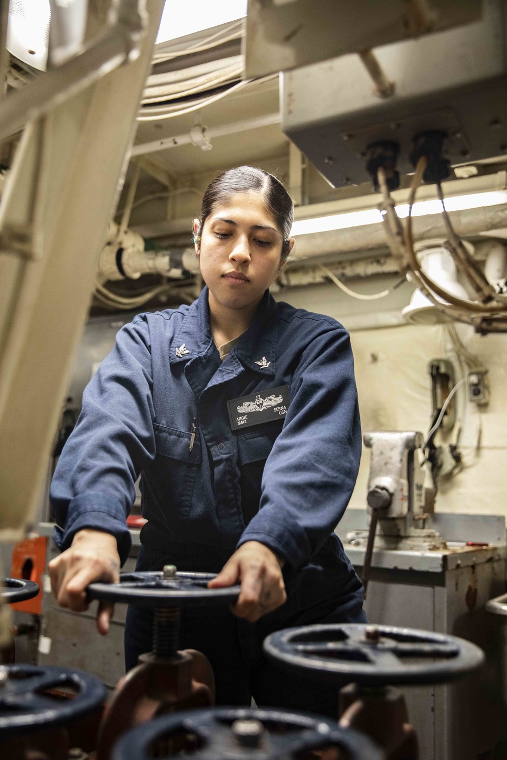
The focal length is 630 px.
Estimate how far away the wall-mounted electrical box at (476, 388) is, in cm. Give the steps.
Endpoints: (477, 370), (479, 405)
Physical span ≈ 17.9 cm
Apparent span = √((479 - 477)² + (405 - 370)²) = 35 px
Depth = focal length × physical span / apparent span = 630 × 17.9 / 35 = 322.2 cm
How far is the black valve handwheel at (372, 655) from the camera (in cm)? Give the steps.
Endpoints: (266, 653), (483, 653)
Physical span ≈ 26.9 cm
Apparent span = 483 - 266 = 217 px
Depth = focal length × physical span / apparent span = 630 × 26.9 / 217 = 78.1 cm
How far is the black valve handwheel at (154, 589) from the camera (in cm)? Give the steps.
Endpoints: (87, 588), (240, 588)
Physical span ≈ 19.1 cm
Apparent span = 240 - 87 = 153 px
Depth = focal length × physical span / apparent span = 630 × 19.1 / 153 = 78.6 cm
